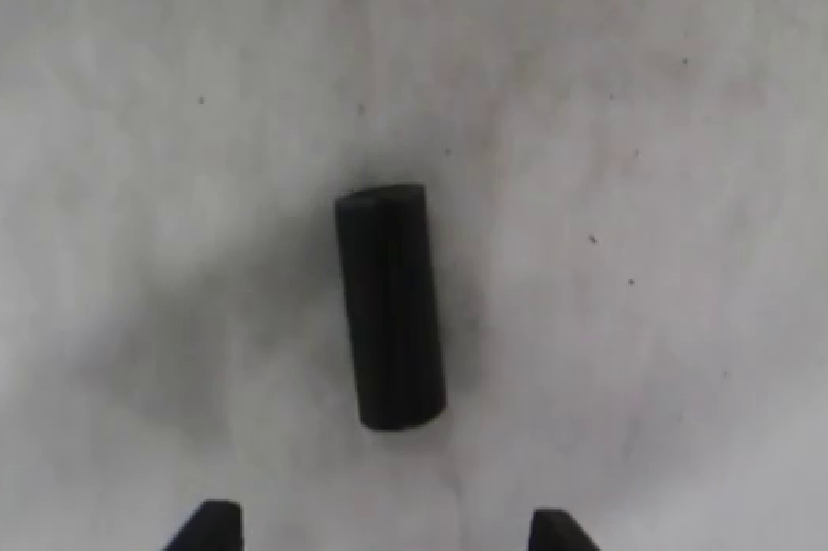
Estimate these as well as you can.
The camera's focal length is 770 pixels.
Jaw opening for the black sleeve in meters?
0.015m
Check the length of the black sleeve. [meters]
0.041m
Let me know the depth of the black sleeve. [meters]
0.130m
